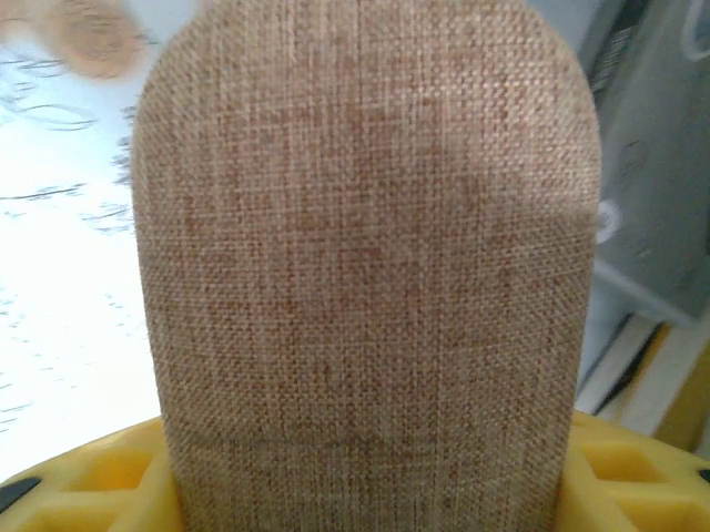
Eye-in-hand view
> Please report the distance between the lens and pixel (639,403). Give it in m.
0.19 m
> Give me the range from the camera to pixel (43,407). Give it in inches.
6 in
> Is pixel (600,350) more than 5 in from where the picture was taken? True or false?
true
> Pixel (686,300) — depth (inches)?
7 in
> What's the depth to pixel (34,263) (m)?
0.15 m
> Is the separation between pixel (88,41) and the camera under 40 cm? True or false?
true
